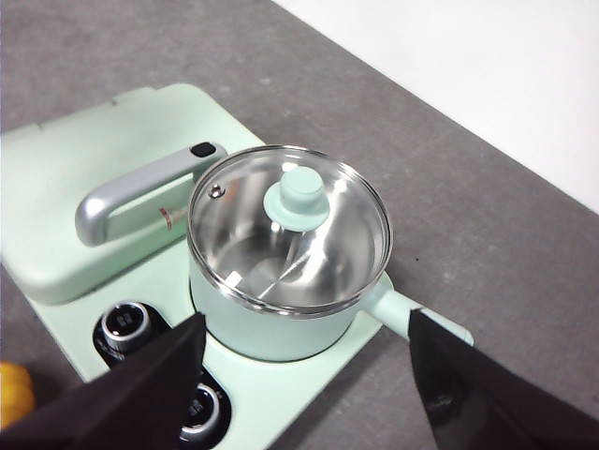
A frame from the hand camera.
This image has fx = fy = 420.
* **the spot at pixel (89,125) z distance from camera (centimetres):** 42.2
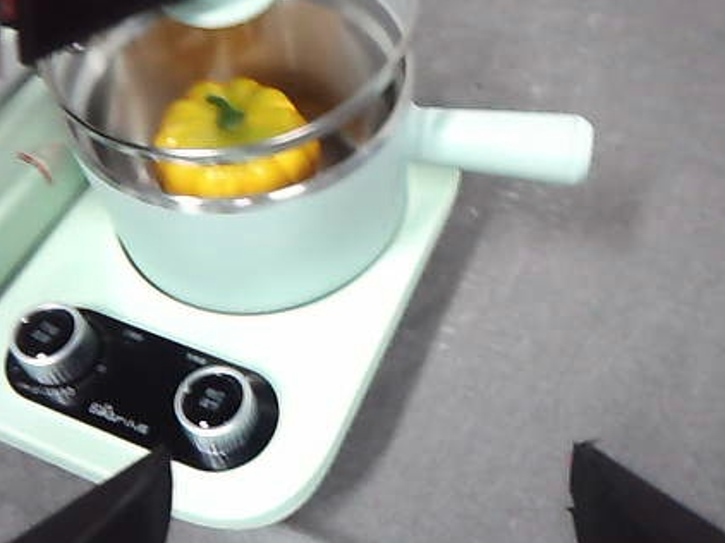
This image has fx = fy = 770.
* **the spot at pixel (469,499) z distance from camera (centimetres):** 37.4
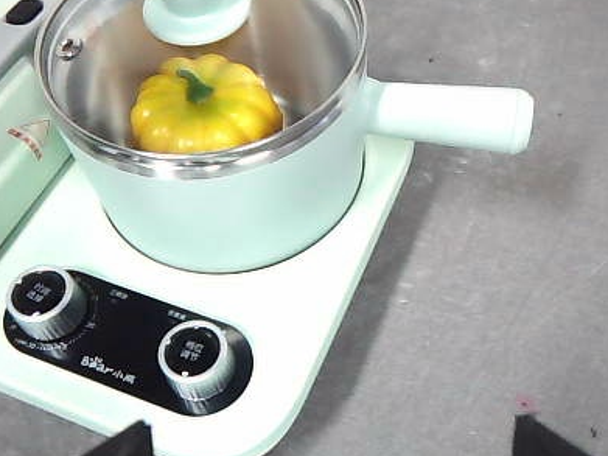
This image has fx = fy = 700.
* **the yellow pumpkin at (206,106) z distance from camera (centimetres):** 37.1
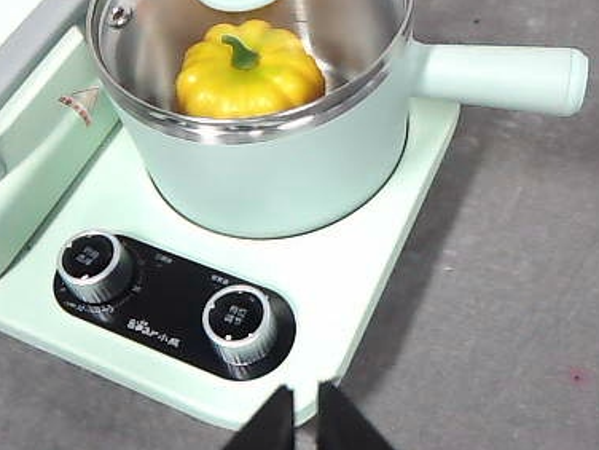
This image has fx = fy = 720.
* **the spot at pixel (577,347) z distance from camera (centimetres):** 38.4
